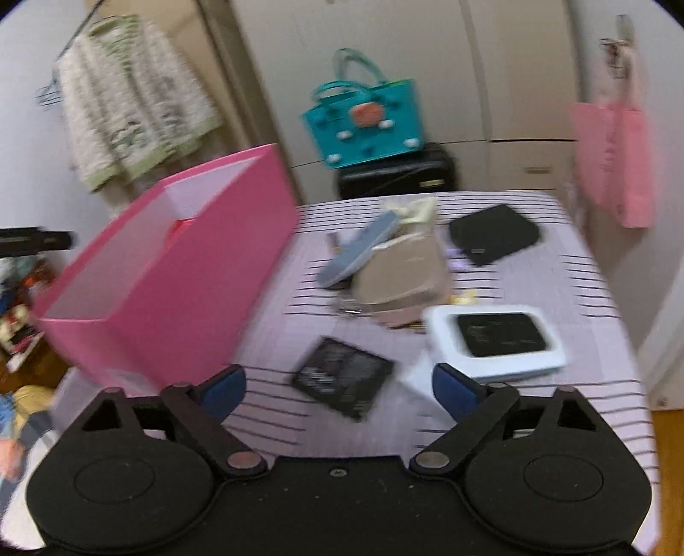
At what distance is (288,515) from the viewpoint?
0.043 m

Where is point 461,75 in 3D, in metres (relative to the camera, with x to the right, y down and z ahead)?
(0.379, -0.682, 0.753)

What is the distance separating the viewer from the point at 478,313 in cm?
19.7

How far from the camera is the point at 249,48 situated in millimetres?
808

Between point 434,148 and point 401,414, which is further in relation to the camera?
point 434,148

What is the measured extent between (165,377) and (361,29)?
103.6 cm

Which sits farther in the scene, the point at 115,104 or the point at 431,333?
the point at 115,104

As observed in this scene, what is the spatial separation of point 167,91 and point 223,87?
231 mm

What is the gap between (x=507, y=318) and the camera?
7.66 inches

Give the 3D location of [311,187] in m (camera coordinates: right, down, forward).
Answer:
(-0.100, -0.418, 1.165)

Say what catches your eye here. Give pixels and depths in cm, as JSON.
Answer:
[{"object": "black wallet", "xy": [494, 233], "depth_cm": 26.9}, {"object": "white router", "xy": [496, 342], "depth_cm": 17.8}, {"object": "striped table", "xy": [590, 273], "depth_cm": 22.2}, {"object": "black battery", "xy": [342, 379], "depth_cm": 21.5}, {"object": "beige case", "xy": [402, 278], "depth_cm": 22.6}]

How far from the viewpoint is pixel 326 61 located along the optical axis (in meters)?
0.817

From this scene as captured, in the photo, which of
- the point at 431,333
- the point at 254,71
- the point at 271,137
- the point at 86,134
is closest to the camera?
the point at 431,333

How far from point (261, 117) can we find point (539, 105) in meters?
1.065

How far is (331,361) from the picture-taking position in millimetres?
228

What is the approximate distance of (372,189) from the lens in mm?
873

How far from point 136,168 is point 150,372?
3.254 ft

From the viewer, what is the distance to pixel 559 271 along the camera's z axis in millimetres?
234
